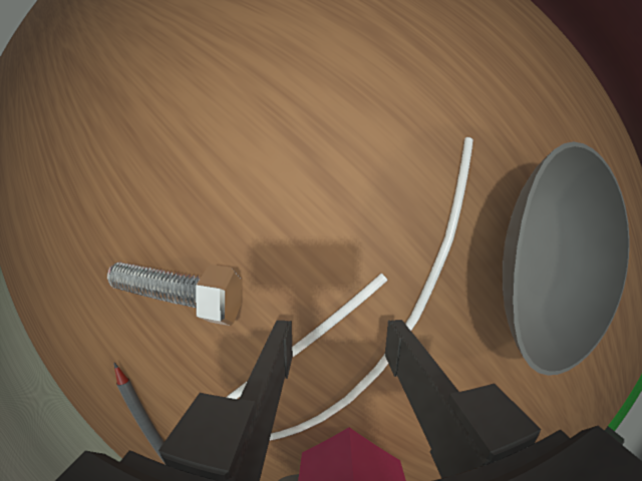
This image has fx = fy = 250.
[INFO] the bowl @ <565, 259> depth value: 14.0 centimeters
[INFO] the bolt @ <181, 289> z-depth: 13.2 centimeters
[INFO] lens-to-marker @ <137, 410> distance: 15.3 centimeters
[INFO] distance from the bolt @ <181, 289> to the point at <564, 131>: 32.5 centimeters
[INFO] the point at <154, 146> depth from viewpoint: 15.1 centimeters
[INFO] camera depth of the point at <349, 126>: 14.6 centimeters
